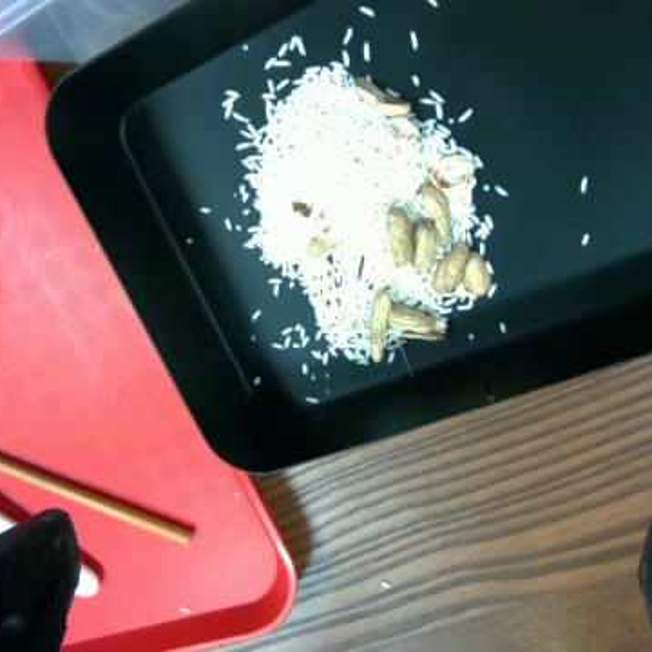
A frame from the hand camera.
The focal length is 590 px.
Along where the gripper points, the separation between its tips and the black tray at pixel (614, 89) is 7.1in.
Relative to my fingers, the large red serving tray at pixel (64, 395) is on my left.
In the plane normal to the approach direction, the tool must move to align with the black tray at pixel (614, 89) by 4.0in right and 2.3in up.
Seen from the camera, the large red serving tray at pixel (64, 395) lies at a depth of 12.7in.
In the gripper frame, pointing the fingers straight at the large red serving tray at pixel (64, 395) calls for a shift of 6.5in left and 3.9in down.
